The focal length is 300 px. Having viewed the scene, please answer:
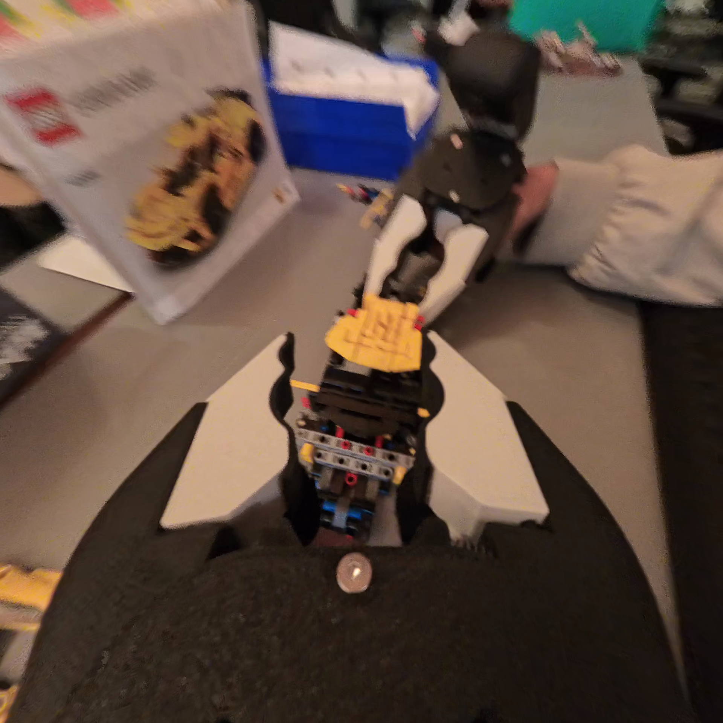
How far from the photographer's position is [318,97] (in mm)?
403

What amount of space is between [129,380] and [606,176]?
461 mm

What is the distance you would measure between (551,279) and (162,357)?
413 millimetres

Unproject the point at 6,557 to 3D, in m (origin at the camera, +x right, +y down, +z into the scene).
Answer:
(-0.228, 0.126, 0.195)

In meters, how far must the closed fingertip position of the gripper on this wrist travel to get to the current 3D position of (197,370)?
0.20

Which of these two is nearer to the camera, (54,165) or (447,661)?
(447,661)

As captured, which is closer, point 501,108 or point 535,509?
point 535,509

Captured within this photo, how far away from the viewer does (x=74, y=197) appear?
0.21m

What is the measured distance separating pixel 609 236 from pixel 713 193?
67 millimetres

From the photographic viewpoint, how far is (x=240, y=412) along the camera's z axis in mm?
87

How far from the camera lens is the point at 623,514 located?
206mm

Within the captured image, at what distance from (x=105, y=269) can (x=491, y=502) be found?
0.46m

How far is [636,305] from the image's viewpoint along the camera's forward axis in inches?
12.46

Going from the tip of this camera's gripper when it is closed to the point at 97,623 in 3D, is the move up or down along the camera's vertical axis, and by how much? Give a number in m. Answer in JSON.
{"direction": "down", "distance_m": 0.055}

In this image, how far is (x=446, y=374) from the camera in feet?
0.34

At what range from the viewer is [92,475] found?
0.22 metres

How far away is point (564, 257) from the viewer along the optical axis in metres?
0.31

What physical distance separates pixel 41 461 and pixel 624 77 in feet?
4.38

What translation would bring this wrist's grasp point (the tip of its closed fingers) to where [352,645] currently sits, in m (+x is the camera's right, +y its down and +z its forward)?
(-0.001, 0.054, -0.110)

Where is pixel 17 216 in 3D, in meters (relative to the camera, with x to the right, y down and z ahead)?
(-1.002, -0.421, 0.883)

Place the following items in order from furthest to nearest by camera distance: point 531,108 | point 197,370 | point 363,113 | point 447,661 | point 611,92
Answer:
point 611,92 > point 363,113 > point 197,370 > point 531,108 > point 447,661

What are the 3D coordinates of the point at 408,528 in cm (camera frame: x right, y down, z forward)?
(3.1, 11.0, 20.1)

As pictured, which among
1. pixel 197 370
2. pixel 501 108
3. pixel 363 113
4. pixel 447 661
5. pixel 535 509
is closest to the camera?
pixel 447 661

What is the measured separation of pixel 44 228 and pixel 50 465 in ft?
3.43

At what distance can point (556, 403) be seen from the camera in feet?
0.83

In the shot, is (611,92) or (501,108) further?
(611,92)

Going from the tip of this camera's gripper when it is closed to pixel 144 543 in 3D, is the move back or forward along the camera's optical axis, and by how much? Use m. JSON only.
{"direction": "back", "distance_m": 0.096}
